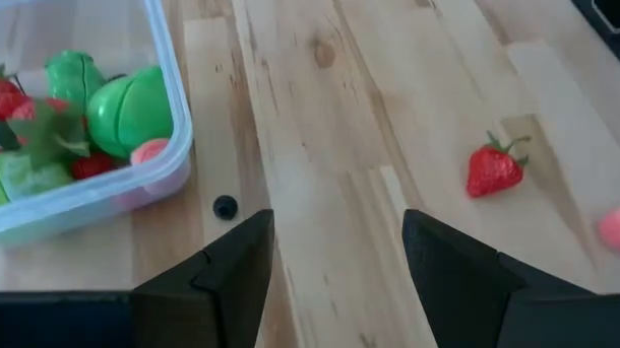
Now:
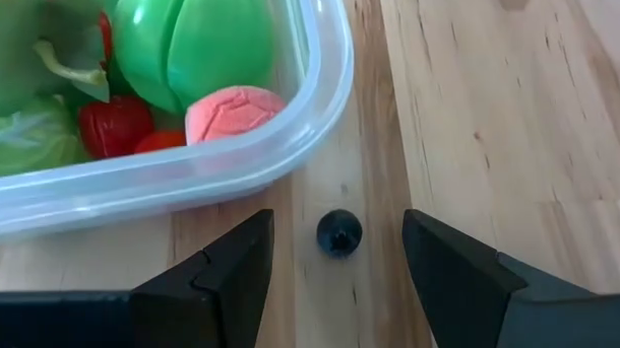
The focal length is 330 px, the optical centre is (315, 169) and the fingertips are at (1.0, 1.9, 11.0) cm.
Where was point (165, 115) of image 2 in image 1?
[119, 159]
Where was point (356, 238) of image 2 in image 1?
[234, 209]
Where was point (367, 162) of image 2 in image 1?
[241, 170]
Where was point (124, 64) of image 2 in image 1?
[96, 137]
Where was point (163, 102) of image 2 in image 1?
[118, 152]
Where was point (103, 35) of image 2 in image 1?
[83, 122]
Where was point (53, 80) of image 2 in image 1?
[60, 151]
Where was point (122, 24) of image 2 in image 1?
[93, 116]
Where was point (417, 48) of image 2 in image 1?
[268, 99]
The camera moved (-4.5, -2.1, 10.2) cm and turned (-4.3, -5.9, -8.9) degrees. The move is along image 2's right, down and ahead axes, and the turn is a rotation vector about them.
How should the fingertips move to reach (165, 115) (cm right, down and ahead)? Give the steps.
Match in image 1: (119, 159)
Lens distortion: small
Without the rotation = (119, 159) rotated by (4.3, 5.9, 8.9) degrees = (167, 109)
Parallax in y = 109 - 115 = -6 px, too small to triangulate
Depth by eye ≈ 10.9 cm
Right of the camera = (x - centre x) × depth / focal length = (165 - 315) × 10.9 / 330 = -5.0 cm
Down from the camera = (y - centre y) × depth / focal length = (115 - 169) × 10.9 / 330 = -1.8 cm
From the fingertips = (right, down, depth) - fingertips = (-5.0, -1.8, 10.9) - (1.0, 1.9, 11.0) = (-6.0, -3.7, -0.1) cm
Is that point where the fingertips would close? no
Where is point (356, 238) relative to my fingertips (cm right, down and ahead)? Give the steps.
Match in image 1: (234, 209)
Lens distortion: small
Without the rotation = (234, 209) rotated by (4.3, 5.9, 8.9) degrees = (266, 174)
Parallax in x = 266 - 356 = -90 px
Pixels from centre = 266 - 315 = -49 px
Depth = (focal length × move right - pixels from centre × move ahead) / parallax = (330 × (-4.5) - (-49) × 10.2) / (-90) = (-1485 - (-499.8)) / (-90) = -985.2 / (-90) = 10.9 cm
Right of the camera = (x - centre x) × depth / focal length = (356 - 315) × 10.9 / 330 = 1.4 cm
Down from the camera = (y - centre y) × depth / focal length = (238 - 169) × 10.9 / 330 = 2.3 cm
From the fingertips = (right, down, depth) - fingertips = (1.4, 2.3, 10.9) - (1.0, 1.9, 11.0) = (0.4, 0.4, -0.1) cm
Is that point where the fingertips would close? yes
